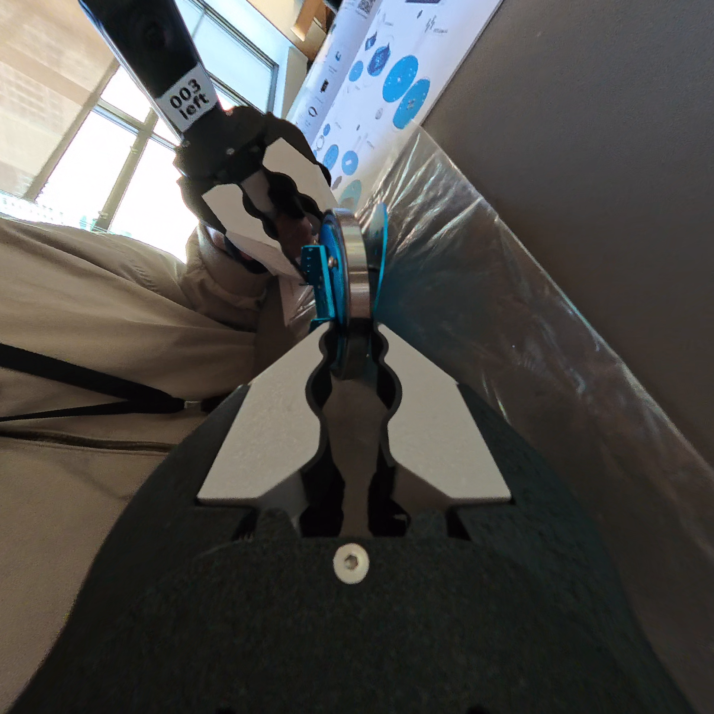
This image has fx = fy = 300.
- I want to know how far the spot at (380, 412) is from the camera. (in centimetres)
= 16.3
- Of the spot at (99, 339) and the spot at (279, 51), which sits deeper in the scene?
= spot at (279, 51)
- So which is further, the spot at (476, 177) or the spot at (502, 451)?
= spot at (476, 177)
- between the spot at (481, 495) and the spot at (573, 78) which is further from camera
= spot at (573, 78)
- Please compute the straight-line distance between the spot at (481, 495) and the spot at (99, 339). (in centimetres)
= 33.9
